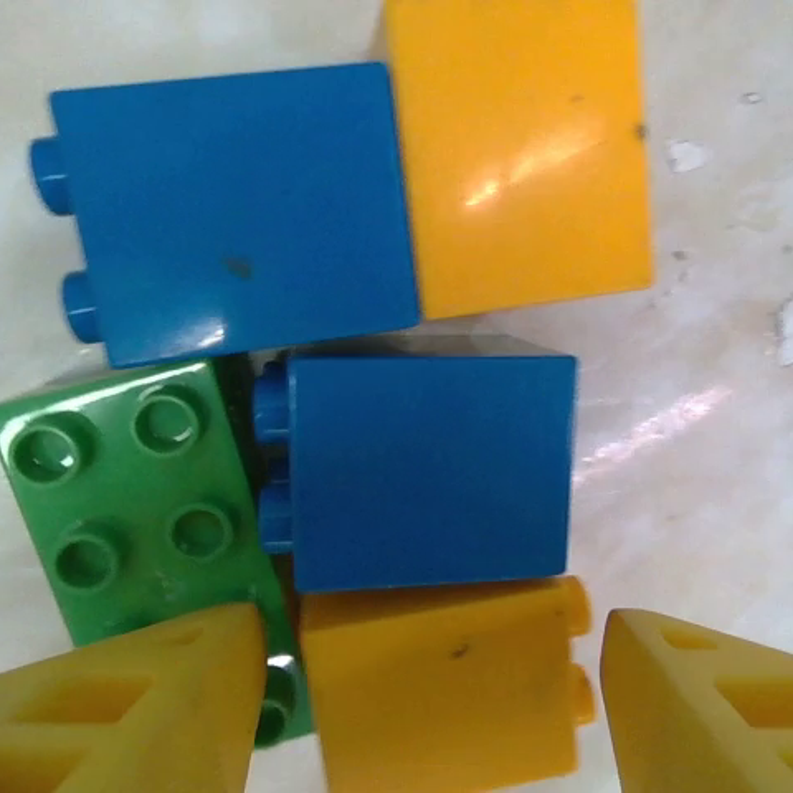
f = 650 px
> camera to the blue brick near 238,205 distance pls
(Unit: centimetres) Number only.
7.6
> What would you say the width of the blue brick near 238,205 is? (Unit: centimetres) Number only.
3.8
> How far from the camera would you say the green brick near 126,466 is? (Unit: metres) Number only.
0.091
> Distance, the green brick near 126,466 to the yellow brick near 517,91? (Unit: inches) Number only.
2.8
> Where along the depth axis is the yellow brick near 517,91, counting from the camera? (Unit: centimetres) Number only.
7.9
